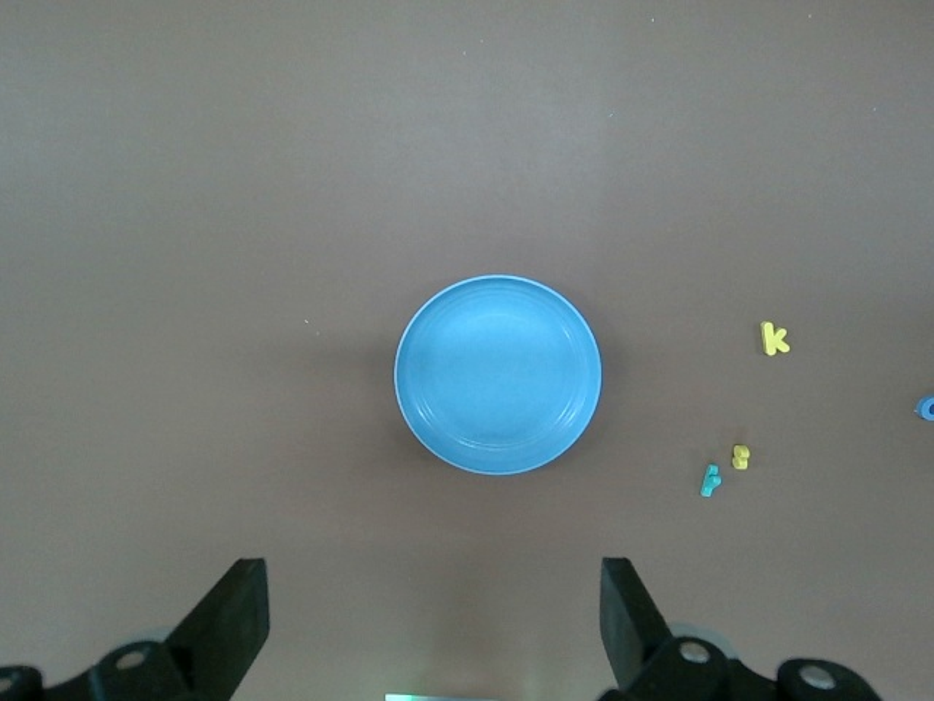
What distance lies between the blue plate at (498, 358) and the tips of the gripper? Reply in plain English.
It measures 39.8 cm.
